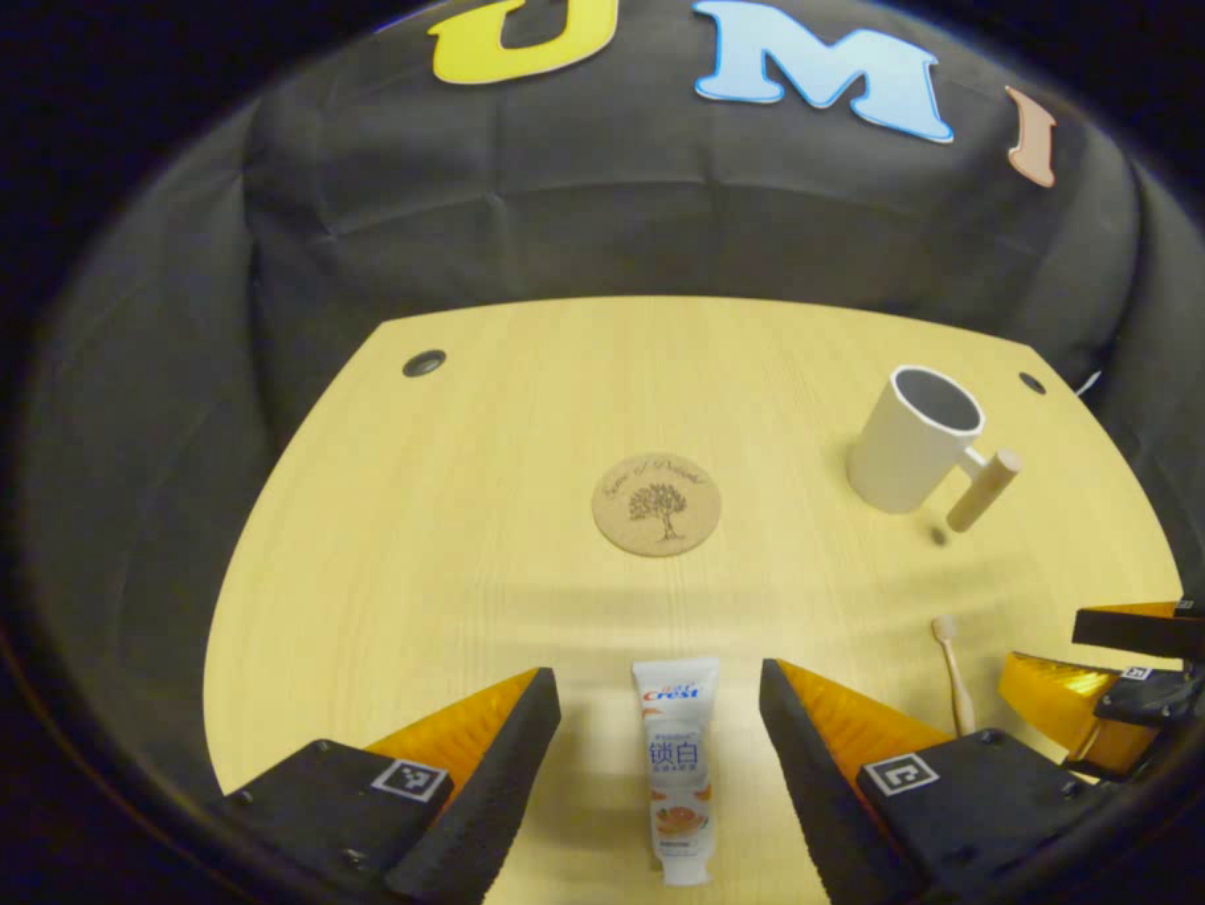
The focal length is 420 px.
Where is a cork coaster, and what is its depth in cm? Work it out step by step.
Pixel: (658, 494)
Edges: (592, 504), (721, 504)
Span in the image = 721 − 592 = 129 px
Actual span ≈ 9.4 cm
Distance from the camera = focal length × actual span ÷ span in the image = 420 × 9.4 ÷ 129 = 30.6 cm
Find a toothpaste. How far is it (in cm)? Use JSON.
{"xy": [675, 684], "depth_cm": 20.6}
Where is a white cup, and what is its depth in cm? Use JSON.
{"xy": [923, 425], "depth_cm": 24.6}
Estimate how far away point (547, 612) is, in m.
0.250
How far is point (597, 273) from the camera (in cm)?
61.7
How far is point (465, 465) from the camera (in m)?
0.336
